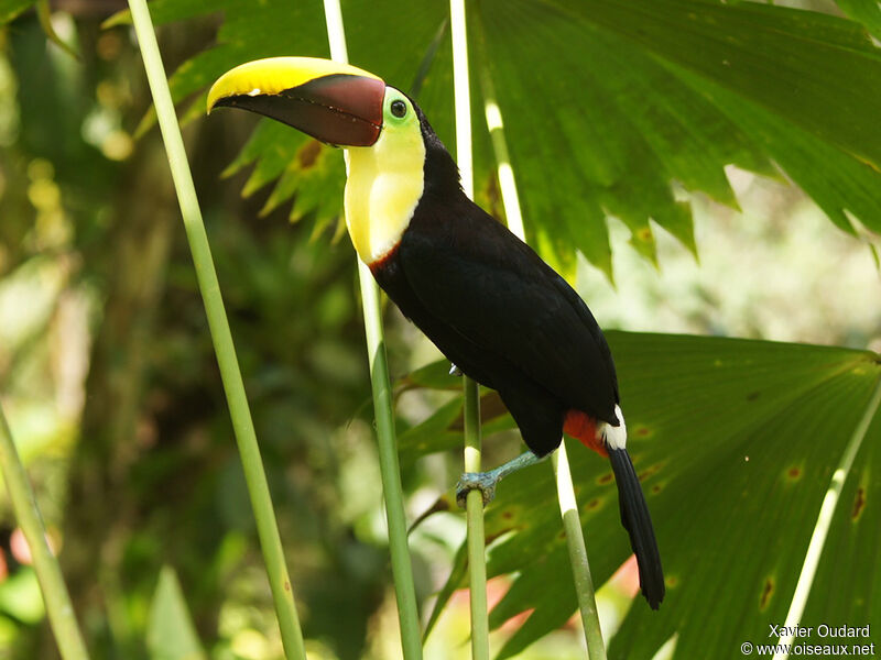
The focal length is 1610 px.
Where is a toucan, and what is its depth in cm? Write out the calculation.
Position in the image: (459, 273)
Opposite edges: (287, 57), (662, 598)
Span in pixels = sqrt((662 - 287)**2 + (598 - 57)**2) = 658 px
True span ~ 52.0 cm
Depth = focal length * true span / span in pixels = 1610 * 52.0 / 658 = 127.2 cm
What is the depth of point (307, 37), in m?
1.532
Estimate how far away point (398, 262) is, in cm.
126.1
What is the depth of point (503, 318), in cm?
127.2
